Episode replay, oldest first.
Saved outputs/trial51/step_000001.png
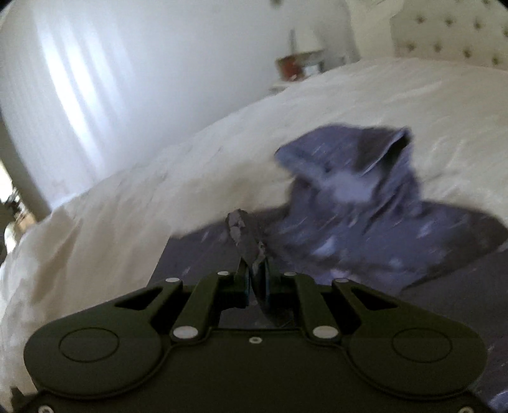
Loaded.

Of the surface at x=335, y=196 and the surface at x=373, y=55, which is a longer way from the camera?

The surface at x=373, y=55 is further away.

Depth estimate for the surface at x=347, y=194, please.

It's roughly 293 mm from the lens.

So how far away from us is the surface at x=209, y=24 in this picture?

About 1058 mm from the camera.

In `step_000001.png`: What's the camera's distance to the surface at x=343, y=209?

Depth: 282 mm.

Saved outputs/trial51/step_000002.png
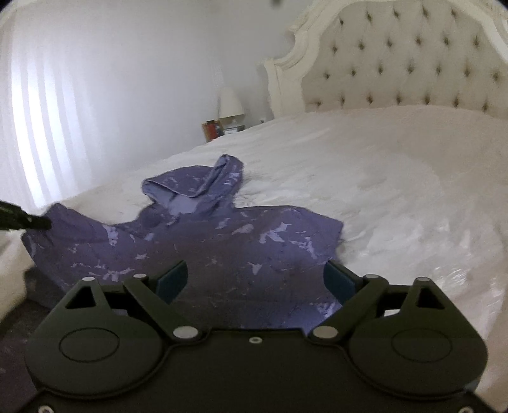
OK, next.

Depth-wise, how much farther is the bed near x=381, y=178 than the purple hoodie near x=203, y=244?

It's 97 mm deeper.

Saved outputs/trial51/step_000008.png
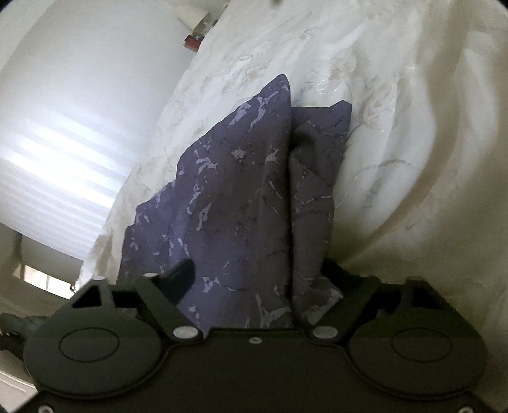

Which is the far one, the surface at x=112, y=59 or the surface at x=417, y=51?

The surface at x=112, y=59 is farther.

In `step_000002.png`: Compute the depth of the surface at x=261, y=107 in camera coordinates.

1590 mm or so.

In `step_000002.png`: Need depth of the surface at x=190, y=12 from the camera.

I'd say 1326 mm.

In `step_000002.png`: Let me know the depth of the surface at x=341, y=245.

246 mm from the camera.

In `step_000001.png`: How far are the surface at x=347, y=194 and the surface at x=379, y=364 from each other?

Estimated: 273 mm.

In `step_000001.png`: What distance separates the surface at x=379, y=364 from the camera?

Maybe 41 mm.

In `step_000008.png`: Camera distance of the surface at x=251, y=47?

Somewhere near 417 mm.

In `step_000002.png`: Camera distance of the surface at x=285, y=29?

Roughly 1163 mm from the viewpoint.

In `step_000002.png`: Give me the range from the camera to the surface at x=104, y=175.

The depth is 1282 mm.

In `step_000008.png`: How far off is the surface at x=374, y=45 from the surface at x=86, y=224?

About 2066 mm, straight-line.

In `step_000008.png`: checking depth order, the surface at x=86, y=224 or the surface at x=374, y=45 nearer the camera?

The surface at x=374, y=45 is closest.

